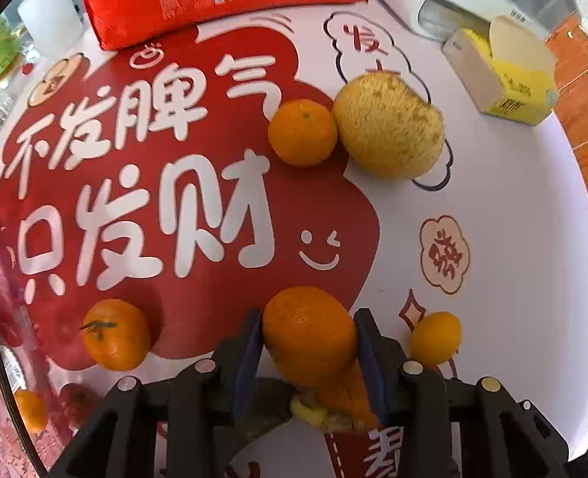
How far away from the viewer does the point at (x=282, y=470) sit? It's 125 mm away.
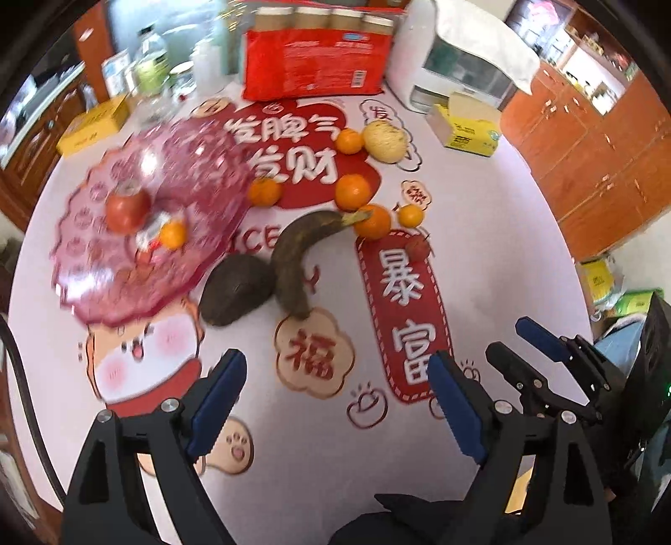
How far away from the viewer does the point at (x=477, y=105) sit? It's 371 mm away.
